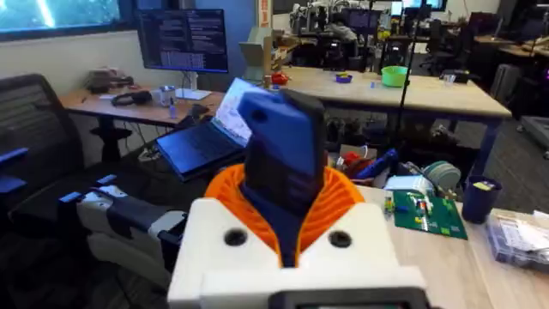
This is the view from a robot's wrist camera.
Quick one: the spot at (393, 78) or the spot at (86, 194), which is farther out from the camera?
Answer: the spot at (393, 78)
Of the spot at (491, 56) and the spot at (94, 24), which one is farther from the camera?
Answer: the spot at (491, 56)
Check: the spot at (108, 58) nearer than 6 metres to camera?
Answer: yes
